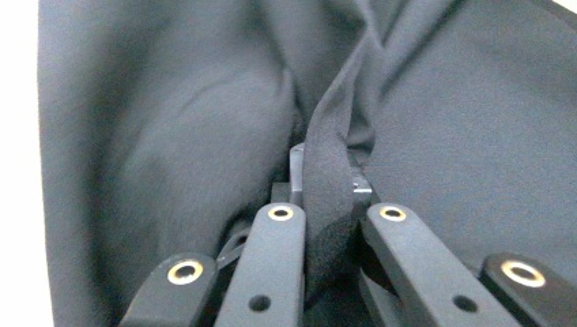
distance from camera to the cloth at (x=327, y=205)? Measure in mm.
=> 85 mm
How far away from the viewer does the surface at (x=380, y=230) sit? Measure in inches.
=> 2.7 in
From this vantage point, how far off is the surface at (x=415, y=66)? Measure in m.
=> 0.184 m
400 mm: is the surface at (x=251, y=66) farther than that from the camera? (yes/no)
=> No
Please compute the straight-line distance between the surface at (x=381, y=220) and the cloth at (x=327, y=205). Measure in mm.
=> 17 mm
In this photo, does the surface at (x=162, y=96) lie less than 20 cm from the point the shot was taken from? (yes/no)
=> Yes
